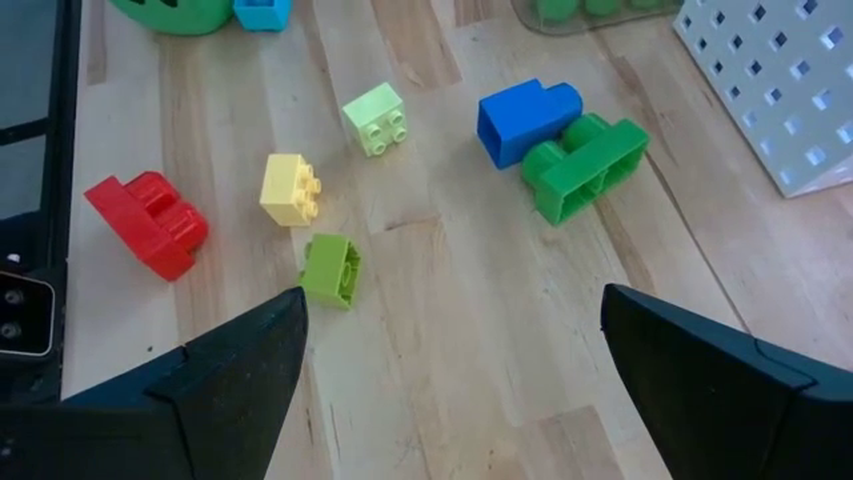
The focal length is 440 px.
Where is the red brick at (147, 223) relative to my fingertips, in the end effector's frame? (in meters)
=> 0.165 m to the left; 0.021 m down; 0.130 m forward
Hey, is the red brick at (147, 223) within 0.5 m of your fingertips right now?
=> yep
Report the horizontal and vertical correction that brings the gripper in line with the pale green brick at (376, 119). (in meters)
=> 0.039 m to the left; 0.031 m up
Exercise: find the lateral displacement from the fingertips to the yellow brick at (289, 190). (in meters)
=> 0.085 m to the left
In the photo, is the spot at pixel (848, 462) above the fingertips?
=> nope
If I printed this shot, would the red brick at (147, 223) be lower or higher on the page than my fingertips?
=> higher
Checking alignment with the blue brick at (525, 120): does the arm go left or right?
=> right
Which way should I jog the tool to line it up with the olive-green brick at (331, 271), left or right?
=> left
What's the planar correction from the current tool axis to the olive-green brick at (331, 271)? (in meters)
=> 0.058 m to the left; 0.037 m down
